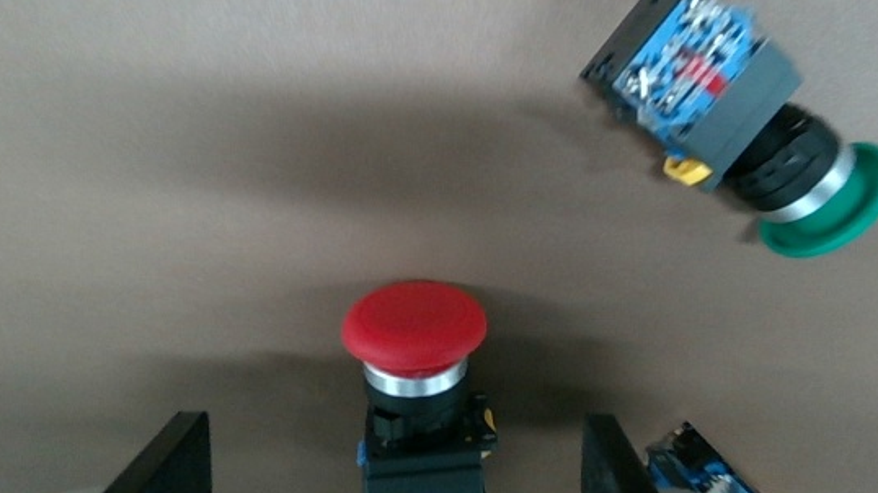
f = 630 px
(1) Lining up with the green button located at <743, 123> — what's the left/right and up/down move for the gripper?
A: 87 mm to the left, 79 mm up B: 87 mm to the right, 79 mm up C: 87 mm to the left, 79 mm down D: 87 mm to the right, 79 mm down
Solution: B
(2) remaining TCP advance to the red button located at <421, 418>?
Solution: 6 mm.
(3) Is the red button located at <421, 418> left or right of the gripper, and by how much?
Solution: 6 mm to the right.
